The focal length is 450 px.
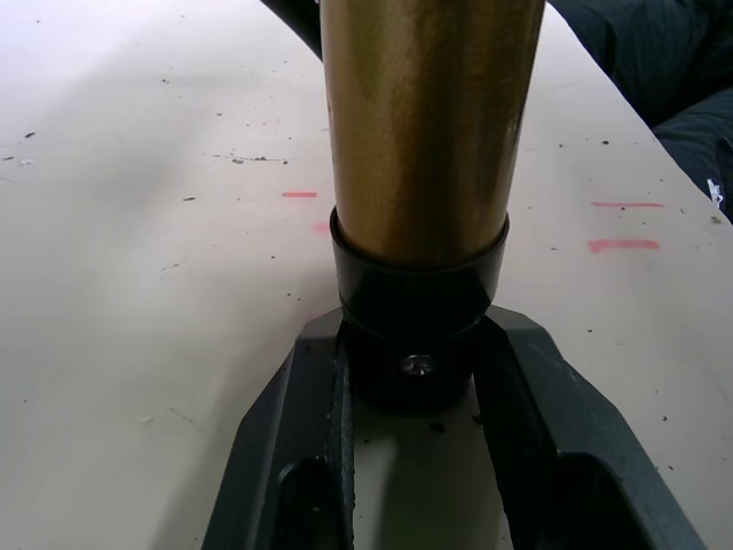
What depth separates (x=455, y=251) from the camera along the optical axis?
0.066 m

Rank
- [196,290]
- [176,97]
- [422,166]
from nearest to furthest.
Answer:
[422,166] → [196,290] → [176,97]

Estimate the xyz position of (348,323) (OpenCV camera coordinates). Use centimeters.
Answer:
(-0.3, 0.8, 8.3)

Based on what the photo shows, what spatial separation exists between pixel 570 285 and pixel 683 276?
33 mm

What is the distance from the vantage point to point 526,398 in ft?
0.210

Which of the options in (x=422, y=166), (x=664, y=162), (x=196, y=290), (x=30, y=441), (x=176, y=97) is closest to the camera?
(x=422, y=166)

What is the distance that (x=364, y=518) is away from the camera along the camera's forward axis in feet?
0.265

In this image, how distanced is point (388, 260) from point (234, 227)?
0.267ft

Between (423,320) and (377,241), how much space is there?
0.051ft

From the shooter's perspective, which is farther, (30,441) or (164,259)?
(164,259)

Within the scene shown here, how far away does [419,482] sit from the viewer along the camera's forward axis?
0.085 metres

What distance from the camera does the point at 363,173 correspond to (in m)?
0.062

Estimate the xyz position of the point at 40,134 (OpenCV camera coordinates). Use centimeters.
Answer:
(-12.9, -5.7, 17.6)

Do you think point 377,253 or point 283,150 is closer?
point 377,253

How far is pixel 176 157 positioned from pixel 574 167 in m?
0.144

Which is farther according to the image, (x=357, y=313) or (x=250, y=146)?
(x=250, y=146)

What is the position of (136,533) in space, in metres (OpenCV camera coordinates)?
(-0.041, 0.046, 0.081)

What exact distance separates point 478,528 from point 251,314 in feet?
0.222

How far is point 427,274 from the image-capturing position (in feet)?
0.221

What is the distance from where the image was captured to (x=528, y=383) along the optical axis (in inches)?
2.58

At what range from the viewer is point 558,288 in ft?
0.395

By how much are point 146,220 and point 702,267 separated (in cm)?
16.3

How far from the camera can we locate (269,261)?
0.410 feet
